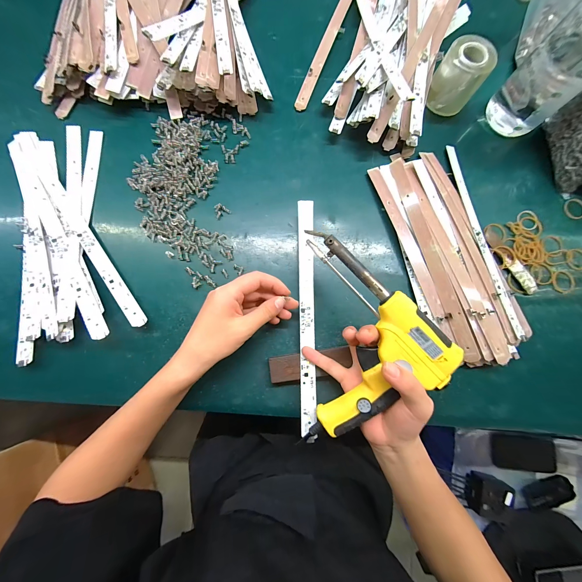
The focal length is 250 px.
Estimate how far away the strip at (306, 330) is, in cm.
29.8
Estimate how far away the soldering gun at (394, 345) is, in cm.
24.4
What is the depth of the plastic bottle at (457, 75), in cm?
35.3
